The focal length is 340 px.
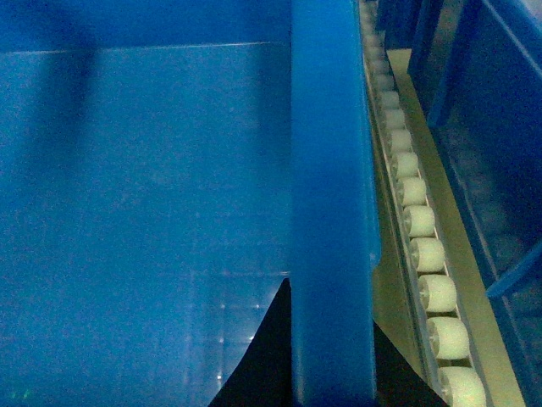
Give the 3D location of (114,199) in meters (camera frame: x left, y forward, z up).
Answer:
(0.123, 0.256, 0.008)

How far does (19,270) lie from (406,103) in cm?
42.4

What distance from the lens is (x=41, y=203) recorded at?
258 millimetres

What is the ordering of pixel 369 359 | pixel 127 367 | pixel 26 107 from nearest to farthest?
pixel 369 359, pixel 127 367, pixel 26 107

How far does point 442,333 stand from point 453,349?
0.041 feet

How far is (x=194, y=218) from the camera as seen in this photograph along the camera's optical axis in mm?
247

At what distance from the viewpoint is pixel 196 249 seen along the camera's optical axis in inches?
9.39

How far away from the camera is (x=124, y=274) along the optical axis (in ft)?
0.773

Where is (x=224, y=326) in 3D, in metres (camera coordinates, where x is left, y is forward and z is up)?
(0.033, 0.218, -0.074)

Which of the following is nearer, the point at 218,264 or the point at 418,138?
the point at 218,264

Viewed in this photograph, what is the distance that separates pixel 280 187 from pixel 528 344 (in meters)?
0.201

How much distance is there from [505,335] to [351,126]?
0.257 metres

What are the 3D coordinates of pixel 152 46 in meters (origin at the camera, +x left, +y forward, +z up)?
(0.111, 0.300, 0.147)

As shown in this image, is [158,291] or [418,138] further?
[418,138]

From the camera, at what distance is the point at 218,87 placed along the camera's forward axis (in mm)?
282

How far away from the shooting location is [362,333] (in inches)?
2.42

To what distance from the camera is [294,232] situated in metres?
0.067

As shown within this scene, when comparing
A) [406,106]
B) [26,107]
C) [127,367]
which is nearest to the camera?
[127,367]

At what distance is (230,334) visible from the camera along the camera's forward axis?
21.6cm

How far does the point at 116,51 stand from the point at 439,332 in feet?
1.175

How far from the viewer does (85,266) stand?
0.786ft

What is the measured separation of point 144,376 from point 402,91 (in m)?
0.416

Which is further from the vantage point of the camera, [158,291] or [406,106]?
[406,106]
